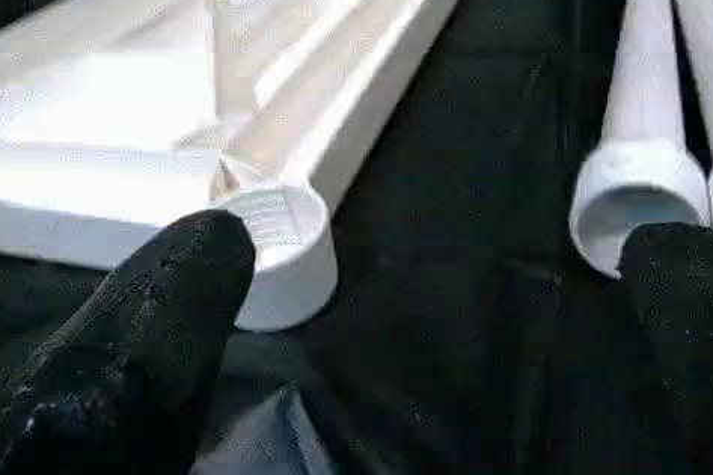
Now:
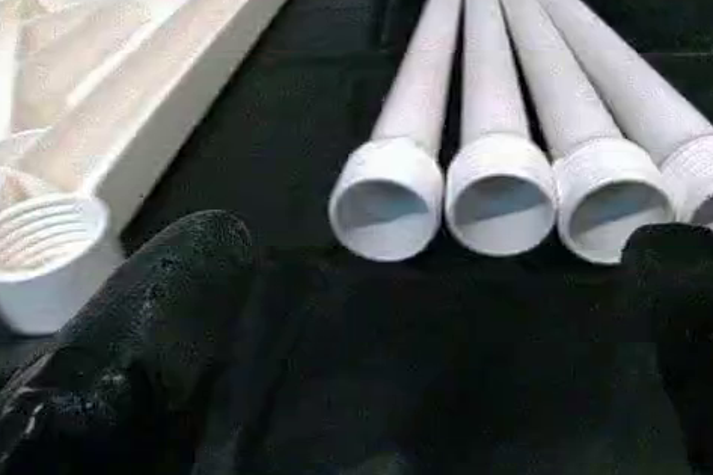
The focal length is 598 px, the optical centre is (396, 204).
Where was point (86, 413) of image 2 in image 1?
on the gripper
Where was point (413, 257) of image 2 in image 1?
hidden
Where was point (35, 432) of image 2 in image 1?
on the gripper
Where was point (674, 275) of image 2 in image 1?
on the gripper
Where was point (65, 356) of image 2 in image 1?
on the gripper
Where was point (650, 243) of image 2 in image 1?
on the gripper
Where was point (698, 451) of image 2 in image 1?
on the gripper
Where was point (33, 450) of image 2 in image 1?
on the gripper
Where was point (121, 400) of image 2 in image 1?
on the gripper
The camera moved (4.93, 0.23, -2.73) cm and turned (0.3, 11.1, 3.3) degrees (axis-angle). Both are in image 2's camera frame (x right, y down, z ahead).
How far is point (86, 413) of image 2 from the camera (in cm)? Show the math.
In image 1: it moves with the camera, so can't triangulate
Estimated depth ≈ 5.9 cm
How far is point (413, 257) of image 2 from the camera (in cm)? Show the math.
In image 1: hidden, so can't triangulate
Estimated depth ≈ 26.3 cm
